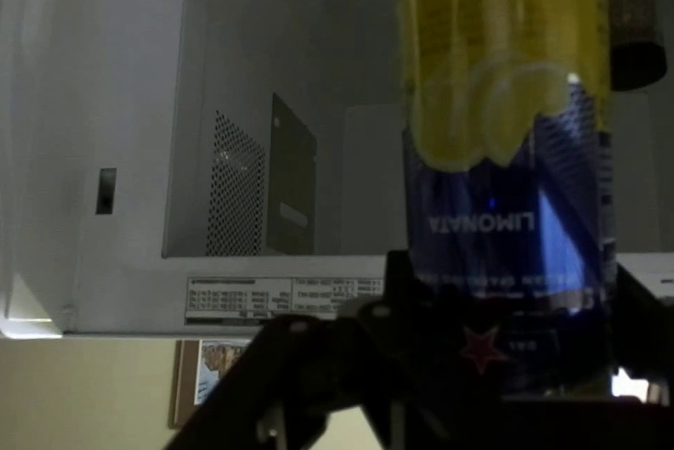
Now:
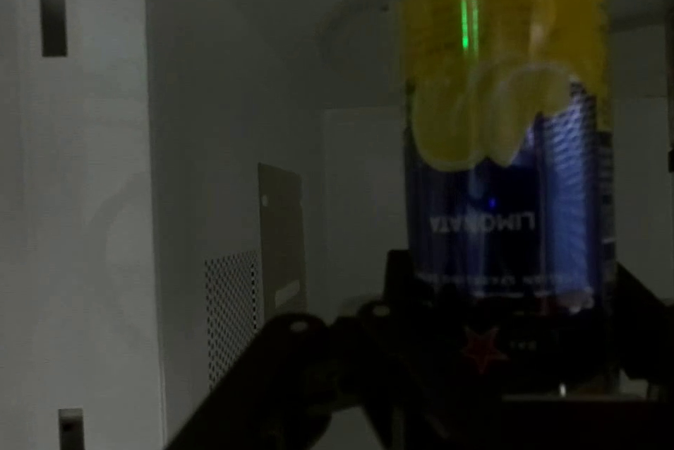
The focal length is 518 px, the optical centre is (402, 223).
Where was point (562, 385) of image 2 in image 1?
moved
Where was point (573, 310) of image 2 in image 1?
moved
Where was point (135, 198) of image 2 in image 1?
[167, 33]
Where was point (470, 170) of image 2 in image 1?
moved
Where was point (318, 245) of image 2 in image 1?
[332, 211]
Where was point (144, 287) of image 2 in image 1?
[167, 88]
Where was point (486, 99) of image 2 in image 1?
moved
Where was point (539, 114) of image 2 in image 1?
moved
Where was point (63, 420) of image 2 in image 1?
[103, 178]
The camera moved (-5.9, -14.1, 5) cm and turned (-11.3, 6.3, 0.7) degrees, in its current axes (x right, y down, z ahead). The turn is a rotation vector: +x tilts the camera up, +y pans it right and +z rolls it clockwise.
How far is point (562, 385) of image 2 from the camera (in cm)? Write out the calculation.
Same point in image 1: it moved, so can't triangulate
Estimated depth ≈ 12.8 cm
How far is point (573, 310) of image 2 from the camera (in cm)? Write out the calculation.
Same point in image 1: it moved, so can't triangulate
Estimated depth ≈ 12.8 cm
